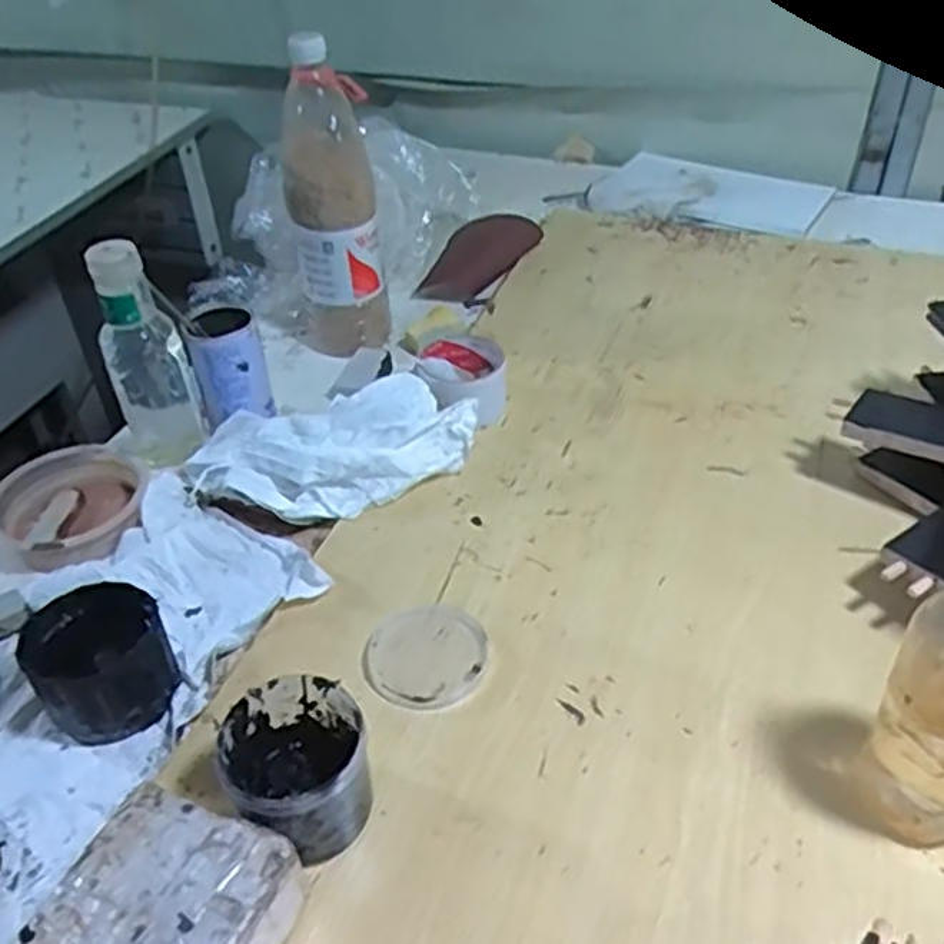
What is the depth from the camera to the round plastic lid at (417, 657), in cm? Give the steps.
Edges: (361, 659), (488, 659)
True size across the line of sight ≈ 8.8 cm
Apparent size = 488 − 361 = 127 px
Focal length ≈ 870 px
Depth = focal length × true size ÷ apparent size = 870 × 8.8 ÷ 127 = 60.3 cm
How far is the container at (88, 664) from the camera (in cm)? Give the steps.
Edges: (69, 591), (131, 736)
True size across the line of sight ≈ 10.7 cm
Apparent size = √((131 − 69)² + (736 − 591)²) = 158 px
Depth = focal length × true size ÷ apparent size = 870 × 10.7 ÷ 158 = 58.9 cm
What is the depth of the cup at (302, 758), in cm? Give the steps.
Edges: (302, 673), (304, 865)
True size across the line of sight ≈ 11.2 cm
Apparent size = √((304 − 302)² + (865 − 673)²) = 192 px
Depth = focal length × true size ÷ apparent size = 870 × 11.2 ÷ 192 = 50.8 cm
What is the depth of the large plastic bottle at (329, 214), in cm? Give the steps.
Edges: (311, 30), (348, 357)
True size across the line of sight ≈ 33.0 cm
Apparent size = √((348 − 311)² + (357 − 30)²) = 329 px
Depth = focal length × true size ÷ apparent size = 870 × 33.0 ÷ 329 = 87.3 cm
